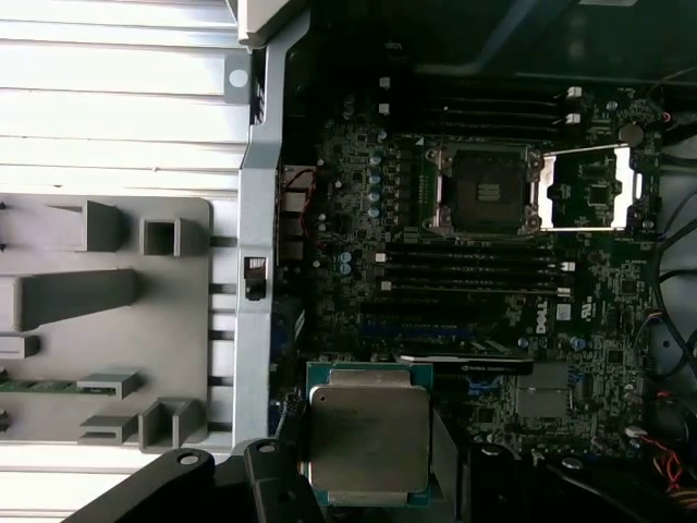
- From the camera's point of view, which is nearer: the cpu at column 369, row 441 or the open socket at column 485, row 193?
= cpu
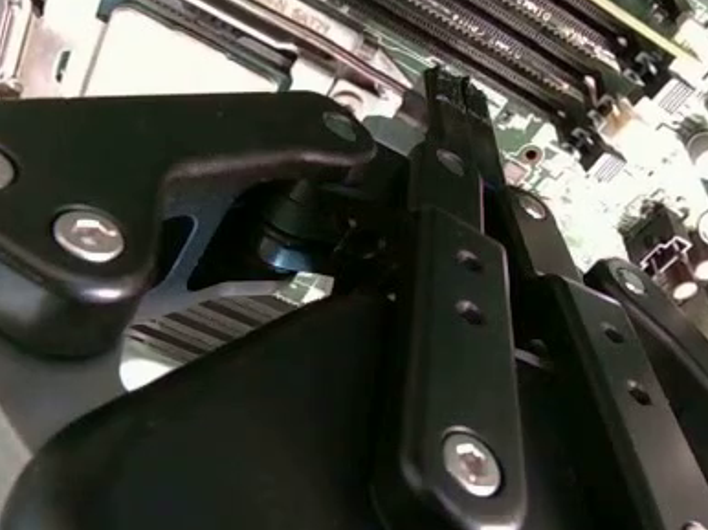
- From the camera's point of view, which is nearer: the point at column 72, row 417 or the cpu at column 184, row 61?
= point at column 72, row 417
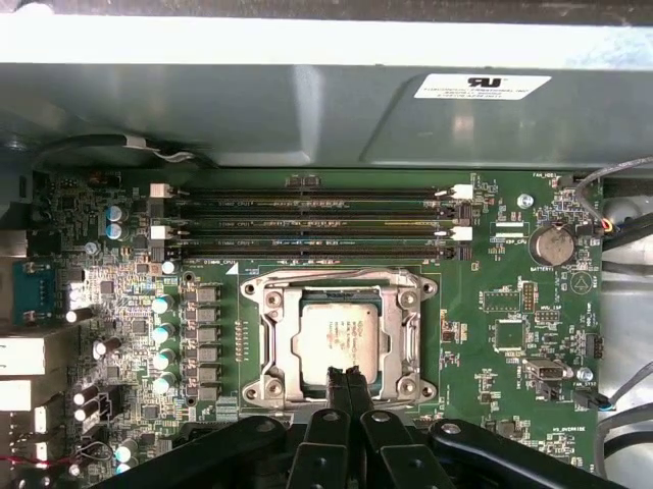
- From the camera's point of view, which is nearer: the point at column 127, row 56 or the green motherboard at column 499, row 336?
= point at column 127, row 56
